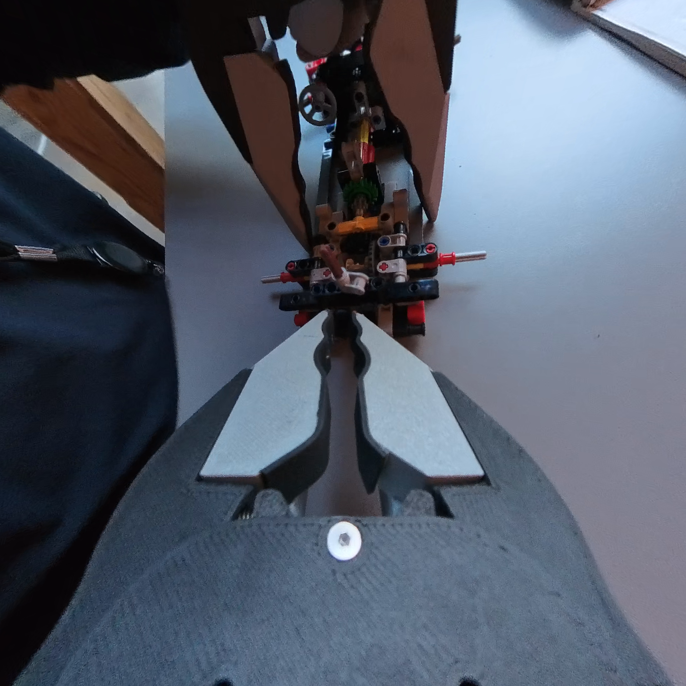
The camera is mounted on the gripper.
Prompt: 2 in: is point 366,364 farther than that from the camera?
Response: yes

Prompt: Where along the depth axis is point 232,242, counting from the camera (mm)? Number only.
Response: 228

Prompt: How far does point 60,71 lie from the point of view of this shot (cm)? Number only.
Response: 24.0

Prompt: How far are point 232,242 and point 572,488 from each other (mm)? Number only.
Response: 257

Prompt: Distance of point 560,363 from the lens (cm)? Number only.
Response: 14.1

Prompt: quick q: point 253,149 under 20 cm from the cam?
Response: yes

